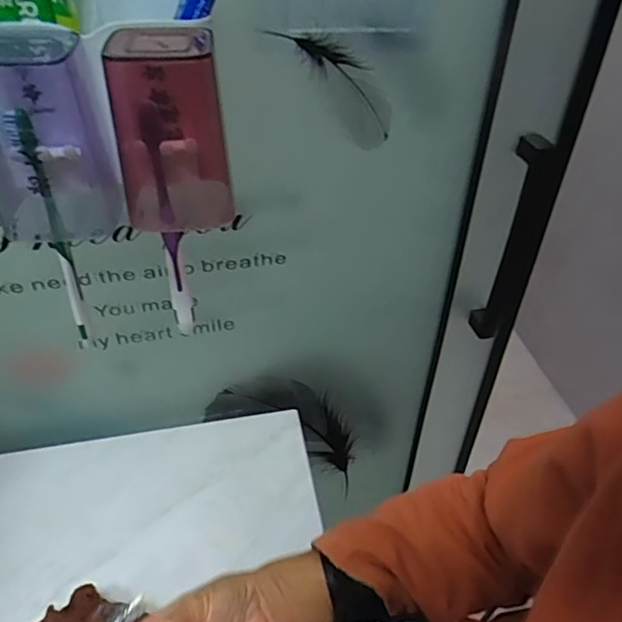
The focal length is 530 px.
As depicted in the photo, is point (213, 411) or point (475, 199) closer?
point (475, 199)

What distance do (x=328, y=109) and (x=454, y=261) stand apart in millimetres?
274

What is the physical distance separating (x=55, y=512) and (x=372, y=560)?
36.7 cm

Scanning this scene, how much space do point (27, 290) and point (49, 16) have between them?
0.907 ft

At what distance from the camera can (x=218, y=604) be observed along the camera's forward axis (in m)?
0.353

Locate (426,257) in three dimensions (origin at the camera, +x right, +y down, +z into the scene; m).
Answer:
(0.136, -0.063, 0.632)

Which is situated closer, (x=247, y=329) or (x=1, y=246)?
(x=1, y=246)

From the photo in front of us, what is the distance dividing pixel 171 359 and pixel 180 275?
25.2 cm

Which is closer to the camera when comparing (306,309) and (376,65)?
(376,65)

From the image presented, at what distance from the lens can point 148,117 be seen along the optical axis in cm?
33.1

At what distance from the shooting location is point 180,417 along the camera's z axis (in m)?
0.664

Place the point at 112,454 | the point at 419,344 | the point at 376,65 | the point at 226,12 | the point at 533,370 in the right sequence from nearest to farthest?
the point at 226,12
the point at 376,65
the point at 112,454
the point at 419,344
the point at 533,370

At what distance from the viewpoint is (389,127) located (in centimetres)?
46.6

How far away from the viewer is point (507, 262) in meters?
0.640

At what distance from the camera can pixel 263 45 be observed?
1.329ft

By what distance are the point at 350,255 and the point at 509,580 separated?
0.364 metres

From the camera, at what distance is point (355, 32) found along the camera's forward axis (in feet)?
1.328

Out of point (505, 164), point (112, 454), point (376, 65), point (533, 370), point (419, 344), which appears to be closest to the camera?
point (376, 65)

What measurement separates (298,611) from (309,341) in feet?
1.216

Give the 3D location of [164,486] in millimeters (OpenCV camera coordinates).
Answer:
(-159, 191, 579)

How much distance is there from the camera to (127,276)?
20.07 inches

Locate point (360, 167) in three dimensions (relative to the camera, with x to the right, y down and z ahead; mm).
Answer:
(46, -134, 496)

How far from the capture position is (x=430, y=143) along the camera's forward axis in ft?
1.607
